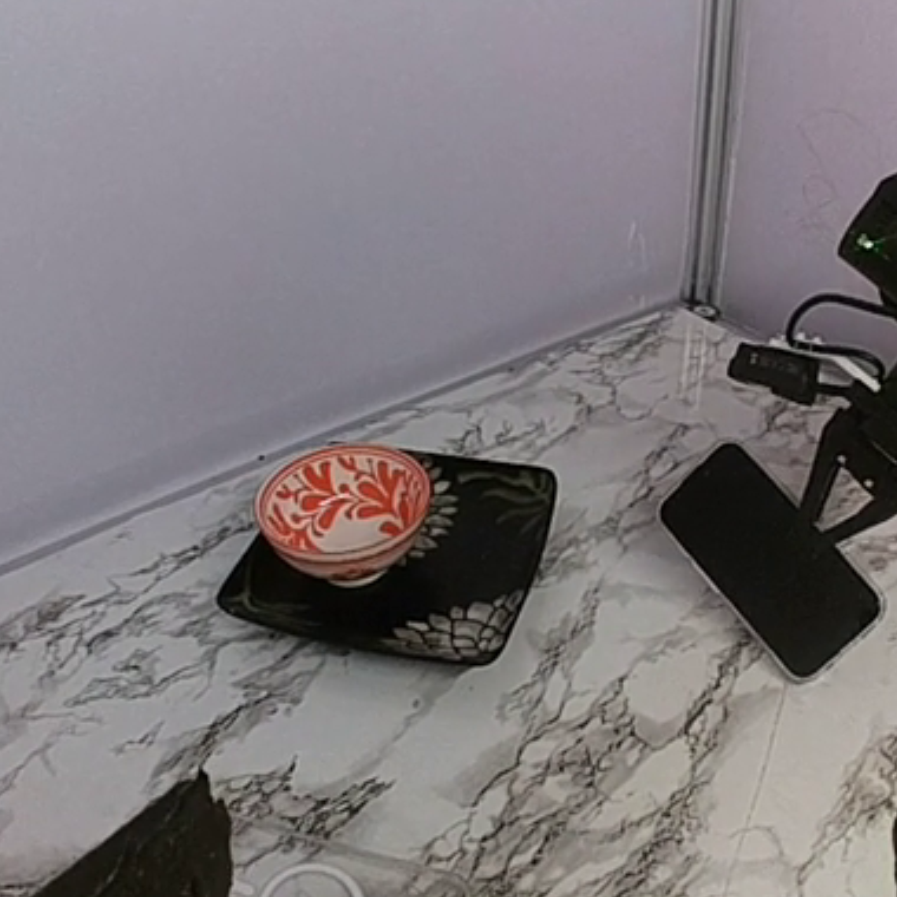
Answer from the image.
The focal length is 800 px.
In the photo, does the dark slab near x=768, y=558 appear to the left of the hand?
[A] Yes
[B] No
[B]
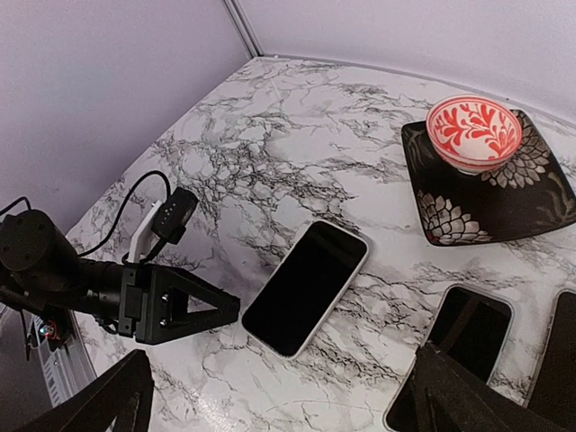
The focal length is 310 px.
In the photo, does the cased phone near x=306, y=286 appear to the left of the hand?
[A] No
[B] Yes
[A]
